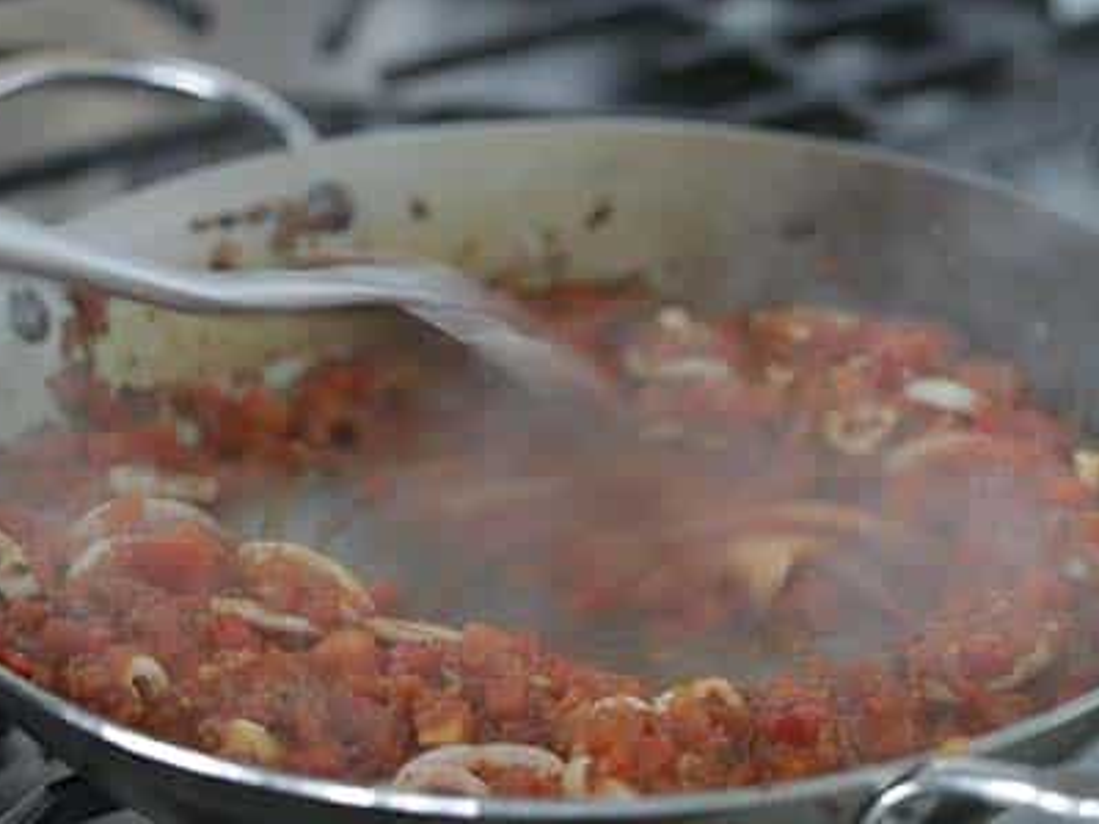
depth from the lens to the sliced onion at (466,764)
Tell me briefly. 831 millimeters from the camera.
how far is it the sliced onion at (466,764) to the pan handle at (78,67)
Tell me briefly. My estimate is 234 millimeters.
